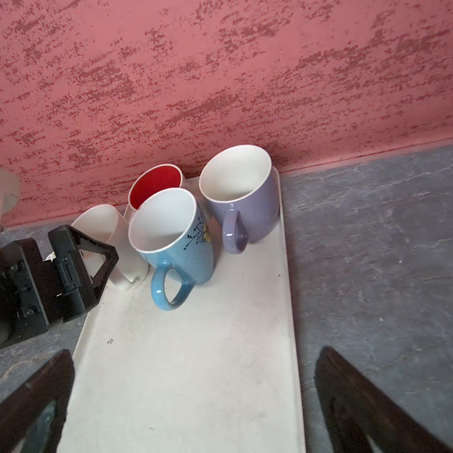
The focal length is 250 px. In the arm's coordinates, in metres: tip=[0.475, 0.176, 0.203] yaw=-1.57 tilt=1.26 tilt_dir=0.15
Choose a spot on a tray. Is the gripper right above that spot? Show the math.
Tray: at (186, 378)
Where the gripper would land: (277, 429)
Error right in the picture ≈ -0.083 m
Error up in the picture ≈ 0.044 m
Picture right, in the arm's axes = (cos(yaw), sin(yaw)) = (cos(-1.57), sin(-1.57)) = (0.001, -1.000)
Picture up, in the arm's axes = (-sin(yaw), cos(yaw)) = (1.000, 0.001)
Move = error right × picture right + error up × picture up = -0.083 × (0.001, -1.000) + 0.044 × (1.000, 0.001) = (0.044, 0.083) m
Goal = tip + move = (0.475, 0.176) + (0.044, 0.083) = (0.519, 0.259) m
Length of the move = √(0.044² + 0.083²) = 0.094 m
Lined up (within 0.02 m)? 0.094 ≥ 0.02, so no
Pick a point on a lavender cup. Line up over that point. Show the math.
Lavender cup: at (237, 181)
Where the gripper would land: (277, 429)
Error right in the picture ≈ 0.014 m (measured in the arm's xy plane; from this camera angle, the point appears left of the landing spot)
Error up in the picture ≈ 0.238 m
Picture right, in the arm's axes = (cos(yaw), sin(yaw)) = (cos(-1.57), sin(-1.57)) = (0.001, -1.000)
Picture up, in the arm's axes = (-sin(yaw), cos(yaw)) = (1.000, 0.001)
Move = error right × picture right + error up × picture up = 0.014 × (0.001, -1.000) + 0.238 × (1.000, 0.001) = (0.238, -0.014) m
Goal = tip + move = (0.475, 0.176) + (0.238, -0.014) = (0.713, 0.162) m
Length of the move = √(0.238² + (-0.014)²) = 0.238 m
Lined up before moving (within 0.02 m)? 0.238 ≥ 0.02, so no
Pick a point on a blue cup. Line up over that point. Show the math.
Blue cup: at (169, 222)
Where the gripper would land: (277, 429)
Error right in the picture ≈ -0.072 m
Error up in the picture ≈ 0.184 m
Picture right, in the arm's axes = (cos(yaw), sin(yaw)) = (cos(-1.57), sin(-1.57)) = (0.001, -1.000)
Picture up, in the arm's axes = (-sin(yaw), cos(yaw)) = (1.000, 0.001)
Move = error right × picture right + error up × picture up = -0.072 × (0.001, -1.000) + 0.184 × (1.000, 0.001) = (0.184, 0.072) m
Goal = tip + move = (0.475, 0.176) + (0.184, 0.072) = (0.659, 0.248) m
Length of the move = √(0.184² + 0.072²) = 0.198 m
Lined up before moving (within 0.02 m)? 0.198 ≥ 0.02, so no
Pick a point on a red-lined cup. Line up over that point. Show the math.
Red-lined cup: at (164, 176)
Where the gripper would land: (277, 429)
Error right in the picture ≈ -0.087 m
Error up in the picture ≈ 0.277 m
Picture right, in the arm's axes = (cos(yaw), sin(yaw)) = (cos(-1.57), sin(-1.57)) = (0.001, -1.000)
Picture up, in the arm's axes = (-sin(yaw), cos(yaw)) = (1.000, 0.001)
Move = error right × picture right + error up × picture up = -0.087 × (0.001, -1.000) + 0.277 × (1.000, 0.001) = (0.277, 0.087) m
Goal = tip + move = (0.475, 0.176) + (0.277, 0.087) = (0.752, 0.263) m
Length of the move = √(0.277² + 0.087²) = 0.290 m
Lined up before moving (within 0.02 m)? 0.290 ≥ 0.02, so no
